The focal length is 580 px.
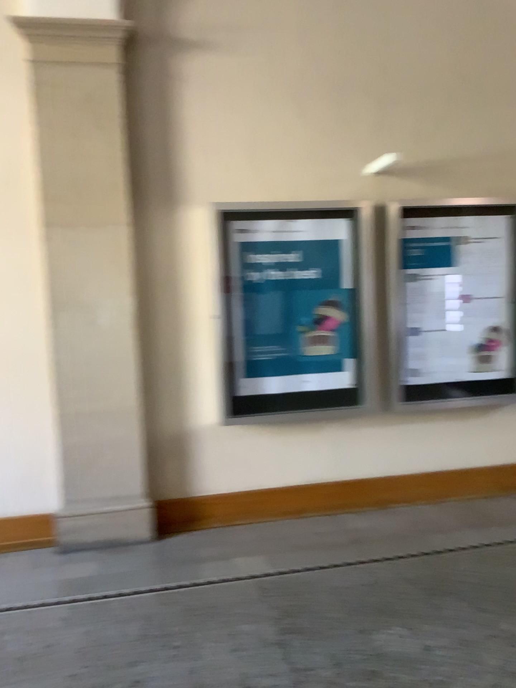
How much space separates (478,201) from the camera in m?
4.15

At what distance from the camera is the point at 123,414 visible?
3.76m

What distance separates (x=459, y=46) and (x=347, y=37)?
0.87m

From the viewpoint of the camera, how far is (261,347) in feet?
13.0

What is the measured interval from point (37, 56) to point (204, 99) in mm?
1038

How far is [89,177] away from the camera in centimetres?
359

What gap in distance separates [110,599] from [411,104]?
3.75 metres

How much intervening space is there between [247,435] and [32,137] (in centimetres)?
238

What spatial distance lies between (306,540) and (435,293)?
196 centimetres

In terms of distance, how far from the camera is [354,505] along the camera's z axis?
421 cm

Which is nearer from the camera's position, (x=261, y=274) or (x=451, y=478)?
(x=261, y=274)

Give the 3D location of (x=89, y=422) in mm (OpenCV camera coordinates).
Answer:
(-1079, 549, 3695)

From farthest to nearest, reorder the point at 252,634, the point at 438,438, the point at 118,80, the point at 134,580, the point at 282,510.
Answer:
the point at 438,438 → the point at 282,510 → the point at 118,80 → the point at 134,580 → the point at 252,634

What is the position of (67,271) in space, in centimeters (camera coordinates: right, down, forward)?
(-119, -41, 360)

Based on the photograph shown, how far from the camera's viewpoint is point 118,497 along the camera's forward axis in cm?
376

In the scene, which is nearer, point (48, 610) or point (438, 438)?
point (48, 610)

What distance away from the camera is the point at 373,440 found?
4.28m

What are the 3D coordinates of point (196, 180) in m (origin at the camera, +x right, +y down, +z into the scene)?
(-0.41, -1.05, 3.86)

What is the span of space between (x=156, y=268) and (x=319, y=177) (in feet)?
4.30

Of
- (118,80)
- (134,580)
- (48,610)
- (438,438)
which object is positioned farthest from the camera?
(438,438)

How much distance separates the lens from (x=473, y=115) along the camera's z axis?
13.9 feet

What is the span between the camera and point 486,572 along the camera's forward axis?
3188 mm

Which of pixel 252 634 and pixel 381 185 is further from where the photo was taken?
pixel 381 185
